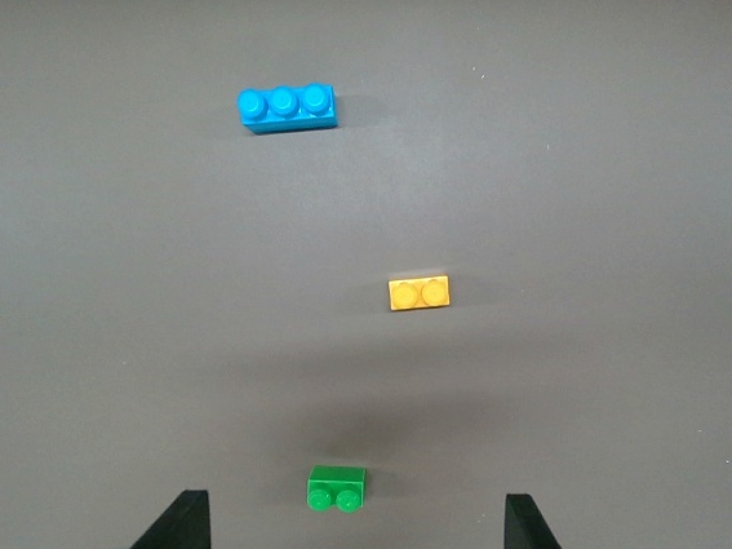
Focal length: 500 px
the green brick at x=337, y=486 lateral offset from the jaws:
2 inches to the left
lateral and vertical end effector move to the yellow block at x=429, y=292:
2 inches to the right and 2 inches up
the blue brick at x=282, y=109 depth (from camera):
19 inches
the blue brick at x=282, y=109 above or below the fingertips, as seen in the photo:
above
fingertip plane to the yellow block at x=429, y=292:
15 inches
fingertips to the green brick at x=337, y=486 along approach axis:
15 inches
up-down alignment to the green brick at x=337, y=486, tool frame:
6 inches down
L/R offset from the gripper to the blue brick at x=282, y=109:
4 inches to the left
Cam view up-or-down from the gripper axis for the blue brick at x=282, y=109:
up
